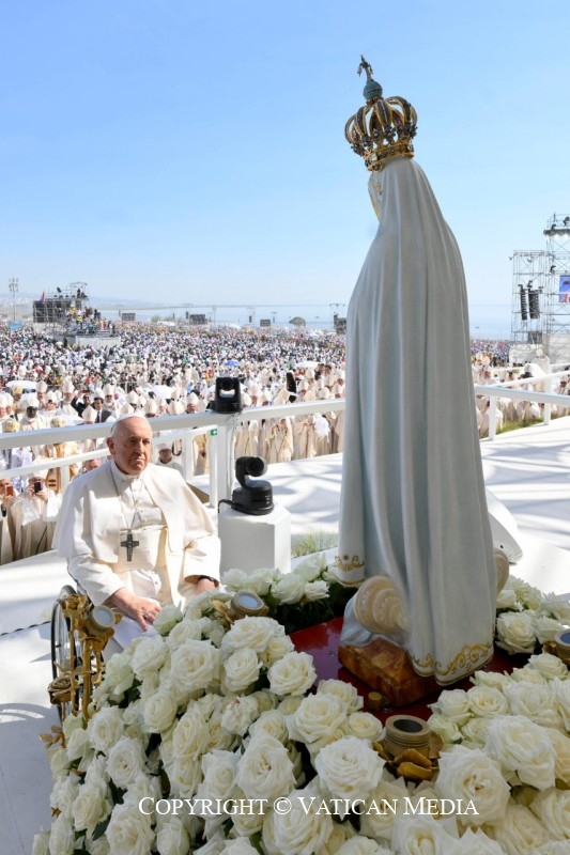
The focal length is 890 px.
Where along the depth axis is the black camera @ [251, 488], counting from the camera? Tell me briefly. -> In this image, the depth of the black camera @ [251, 488] is roughly 362.2 cm.
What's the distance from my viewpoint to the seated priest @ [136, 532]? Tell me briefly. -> In this image, the depth of the seated priest @ [136, 532] is roughly 312.0 cm.
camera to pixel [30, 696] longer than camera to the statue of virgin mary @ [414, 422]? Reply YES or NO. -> YES.
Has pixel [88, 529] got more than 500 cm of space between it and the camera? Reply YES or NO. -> NO.
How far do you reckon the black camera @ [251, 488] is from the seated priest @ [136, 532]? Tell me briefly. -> The seated priest @ [136, 532] lies at a distance from the black camera @ [251, 488] of about 64.4 cm.
